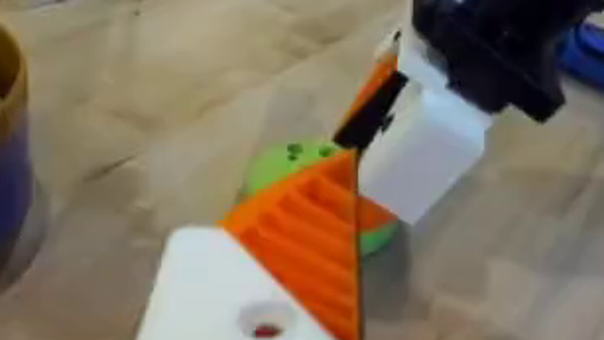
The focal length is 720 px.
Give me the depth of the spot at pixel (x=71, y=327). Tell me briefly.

Approximately 340 millimetres.

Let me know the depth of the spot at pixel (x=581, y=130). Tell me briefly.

About 521 millimetres.

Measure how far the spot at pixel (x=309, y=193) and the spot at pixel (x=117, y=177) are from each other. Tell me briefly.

Close to 289 millimetres.

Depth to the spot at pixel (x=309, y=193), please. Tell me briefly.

About 154 millimetres.

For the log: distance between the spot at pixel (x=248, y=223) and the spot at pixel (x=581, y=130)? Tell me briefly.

About 442 millimetres, straight-line.

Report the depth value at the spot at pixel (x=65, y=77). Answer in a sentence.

The camera is 496 millimetres from the spot at pixel (x=65, y=77).

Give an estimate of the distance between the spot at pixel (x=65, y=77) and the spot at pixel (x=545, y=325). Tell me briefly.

Approximately 344 millimetres.

